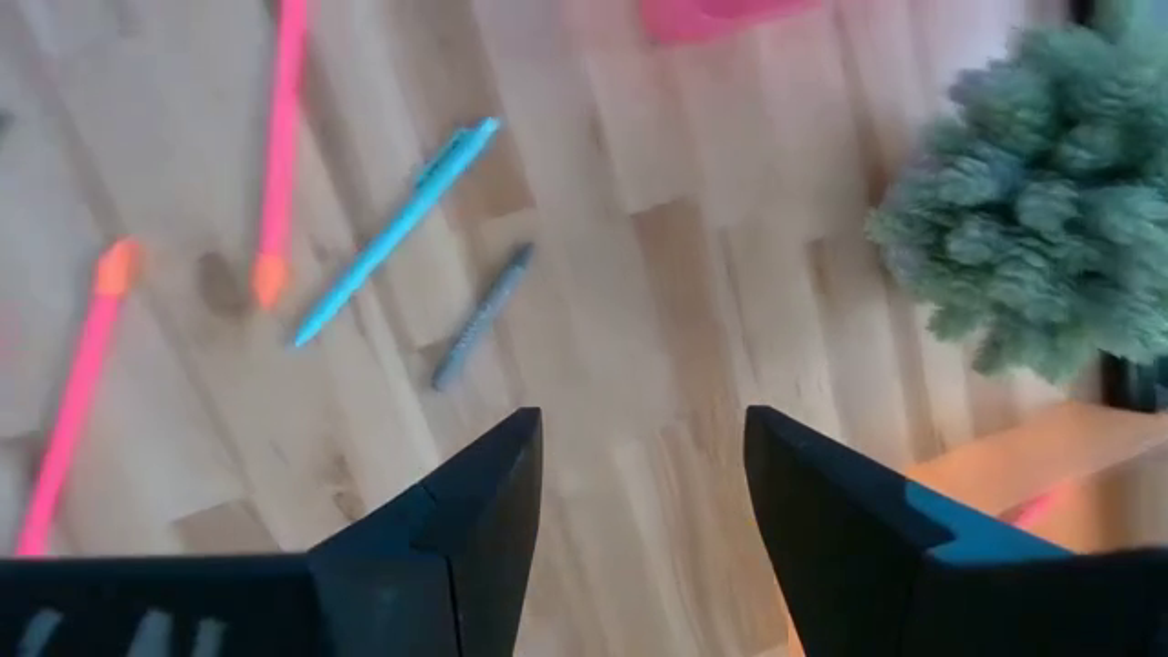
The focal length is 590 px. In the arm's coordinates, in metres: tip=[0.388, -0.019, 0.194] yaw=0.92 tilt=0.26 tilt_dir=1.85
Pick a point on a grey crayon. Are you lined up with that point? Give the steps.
Grey crayon: at (513, 274)
Spot straight below the gripper: (555, 304)
Gap right in the picture ≈ -0.022 m
Gap up in the picture ≈ 0.015 m
Picture right, in the arm's axes = (cos(yaw), sin(yaw)) = (cos(0.92), sin(0.92)) = (0.606, 0.796)
Picture up, in the arm's axes = (-sin(yaw), cos(yaw)) = (-0.796, 0.606)
Move = gap right × picture right + gap up × picture up = -0.022 × (0.606, 0.796) + 0.015 × (-0.796, 0.606) = (-0.025, -0.008) m
Target = tip + move = (0.388, -0.019) + (-0.025, -0.008) = (0.363, -0.027) m
Length of the move = √((-0.025)² + (-0.008)²) = 0.026 m
Lined up (within 0.02 m)? 0.026 ≥ 0.02, so no
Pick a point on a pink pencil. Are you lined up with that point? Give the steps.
Pink pencil: at (115, 265)
Spot straight below the gripper: (555, 304)
Gap right in the picture ≈ -0.197 m
Gap up in the picture ≈ 0.021 m
Picture right, in the arm's axes = (cos(yaw), sin(yaw)) = (cos(0.92), sin(0.92)) = (0.606, 0.796)
Picture up, in the arm's axes = (-sin(yaw), cos(yaw)) = (-0.796, 0.606)
Move = gap right × picture right + gap up × picture up = -0.197 × (0.606, 0.796) + 0.021 × (-0.796, 0.606) = (-0.136, -0.144) m
Target = tip + move = (0.388, -0.019) + (-0.136, -0.144) = (0.252, -0.163) m
Length of the move = √((-0.136)² + (-0.144)²) = 0.198 m
Lined up (within 0.02 m)? 0.198 ≥ 0.02, so no
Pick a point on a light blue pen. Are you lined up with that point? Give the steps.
Light blue pen: at (471, 139)
Spot straight below the gripper: (555, 304)
Gap right in the picture ≈ -0.041 m
Gap up in the picture ≈ 0.080 m
Picture right, in the arm's axes = (cos(yaw), sin(yaw)) = (cos(0.92), sin(0.92)) = (0.606, 0.796)
Picture up, in the arm's axes = (-sin(yaw), cos(yaw)) = (-0.796, 0.606)
Move = gap right × picture right + gap up × picture up = -0.041 × (0.606, 0.796) + 0.080 × (-0.796, 0.606) = (-0.089, 0.016) m
Target = tip + move = (0.388, -0.019) + (-0.089, 0.016) = (0.299, -0.003) m
Length of the move = √((-0.089)² + 0.016²) = 0.090 m
Lined up (within 0.02 m)? 0.090 ≥ 0.02, so no
